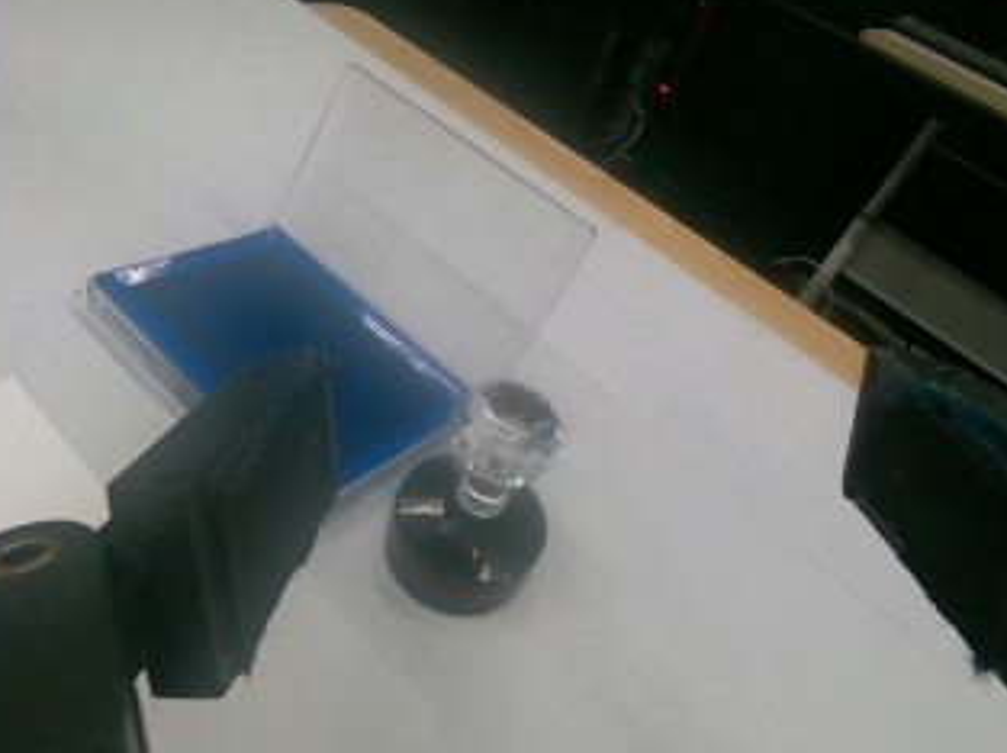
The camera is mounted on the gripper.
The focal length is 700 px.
Prompt: What does the faceted crystal knob near column 506, row 426 measure across?
Response: 1.3 in

Prompt: Estimate the camera's range to the faceted crystal knob near column 506, row 426.
Response: 7.9 in

